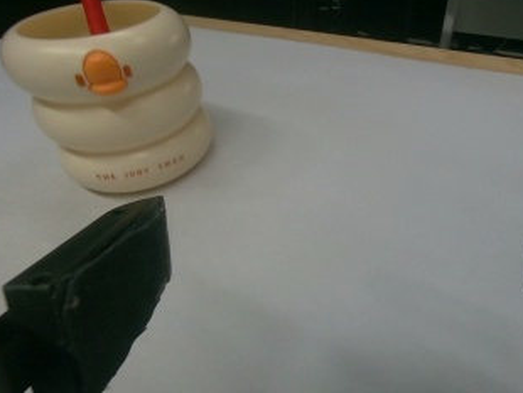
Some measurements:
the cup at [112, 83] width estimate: 10 cm
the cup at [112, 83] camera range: 19 cm
